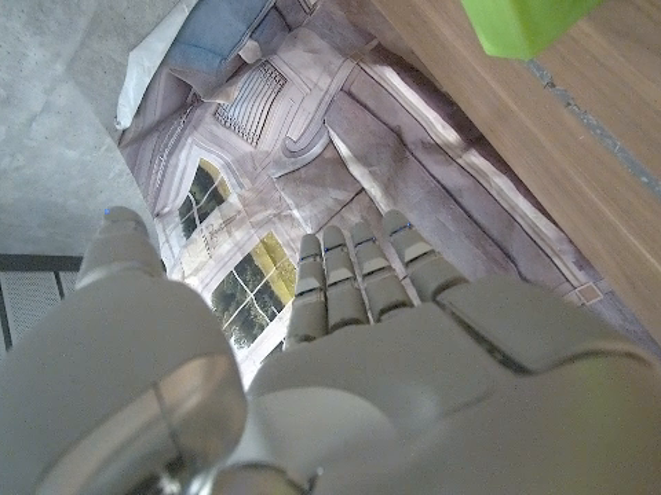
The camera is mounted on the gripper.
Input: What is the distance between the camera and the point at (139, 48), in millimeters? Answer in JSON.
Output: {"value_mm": 869}
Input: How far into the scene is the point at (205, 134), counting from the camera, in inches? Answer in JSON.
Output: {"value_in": 32.0}
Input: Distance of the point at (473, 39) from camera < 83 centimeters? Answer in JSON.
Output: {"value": true}
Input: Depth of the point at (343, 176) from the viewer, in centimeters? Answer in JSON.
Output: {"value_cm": 67.6}
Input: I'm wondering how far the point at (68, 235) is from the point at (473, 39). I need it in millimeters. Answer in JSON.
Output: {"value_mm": 1606}
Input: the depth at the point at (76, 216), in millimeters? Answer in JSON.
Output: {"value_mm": 1232}
